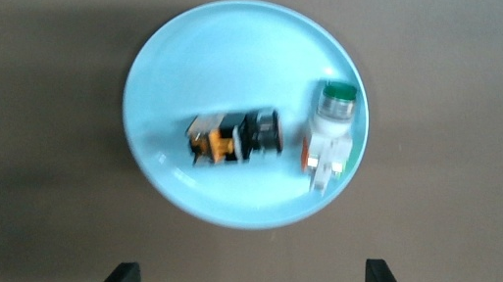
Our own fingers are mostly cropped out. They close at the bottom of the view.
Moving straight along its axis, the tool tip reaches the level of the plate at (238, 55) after 12.6 centimetres.
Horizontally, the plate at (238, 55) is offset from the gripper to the left.
